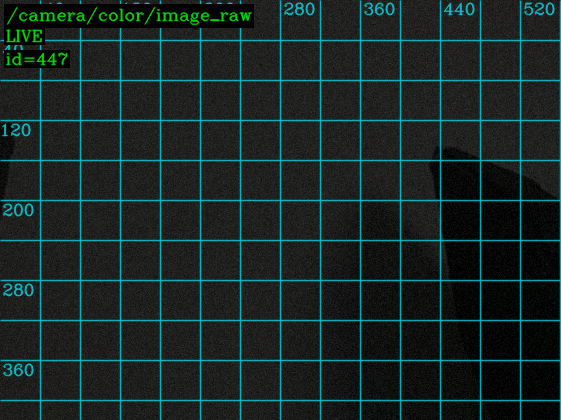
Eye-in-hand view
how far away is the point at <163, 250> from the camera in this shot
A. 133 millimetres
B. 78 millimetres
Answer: A
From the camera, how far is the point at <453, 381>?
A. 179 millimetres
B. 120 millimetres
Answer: B
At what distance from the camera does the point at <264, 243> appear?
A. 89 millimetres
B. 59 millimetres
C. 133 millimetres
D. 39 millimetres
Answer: C
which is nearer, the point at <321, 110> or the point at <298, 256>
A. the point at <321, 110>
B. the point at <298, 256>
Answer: B
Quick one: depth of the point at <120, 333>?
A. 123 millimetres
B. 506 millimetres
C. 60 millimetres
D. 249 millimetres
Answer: A
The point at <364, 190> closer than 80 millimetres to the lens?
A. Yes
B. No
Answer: B
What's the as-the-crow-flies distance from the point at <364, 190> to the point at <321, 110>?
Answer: 22 millimetres
